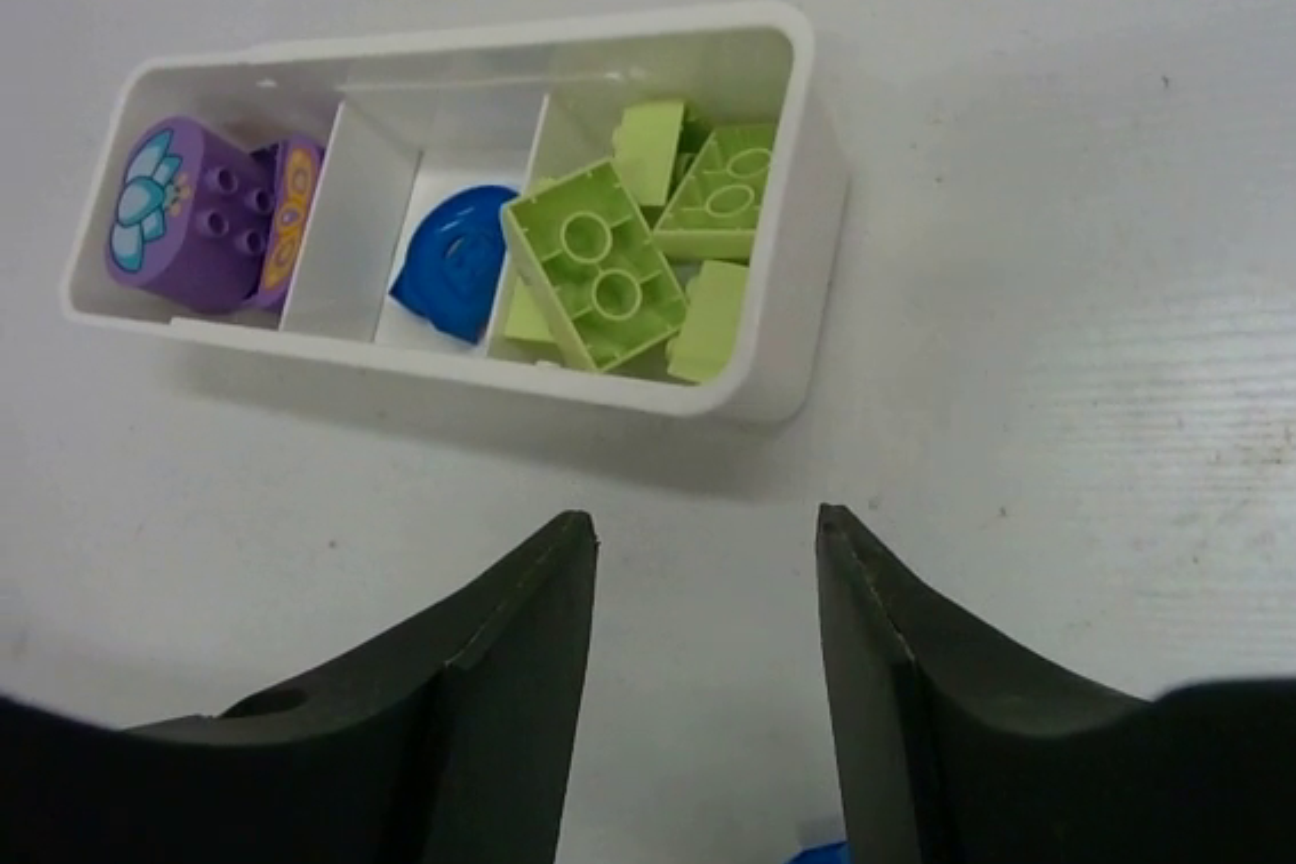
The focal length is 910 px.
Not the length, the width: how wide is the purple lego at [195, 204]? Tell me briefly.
Around 5.0cm across.
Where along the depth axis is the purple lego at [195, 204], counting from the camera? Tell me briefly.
Depth: 29.8cm.
